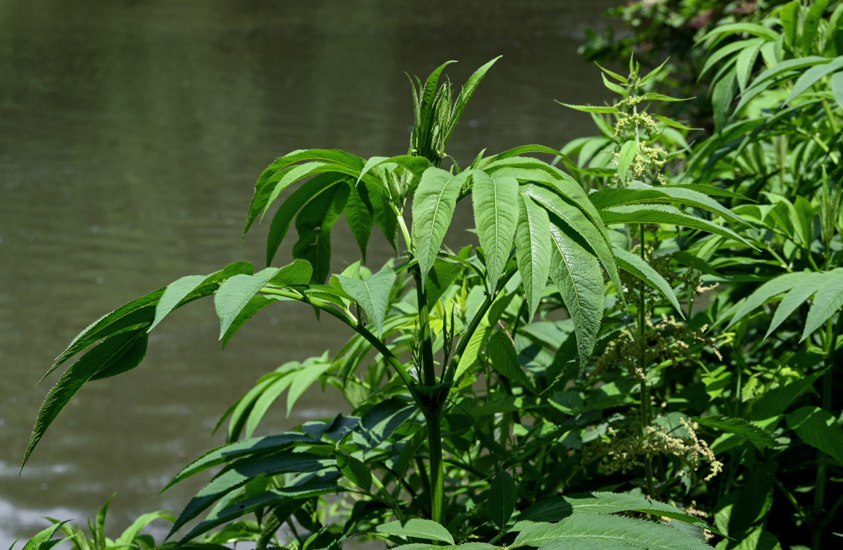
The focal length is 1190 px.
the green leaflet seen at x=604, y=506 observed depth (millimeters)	798
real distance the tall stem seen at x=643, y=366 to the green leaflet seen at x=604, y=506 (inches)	6
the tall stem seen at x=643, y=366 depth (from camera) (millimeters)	921
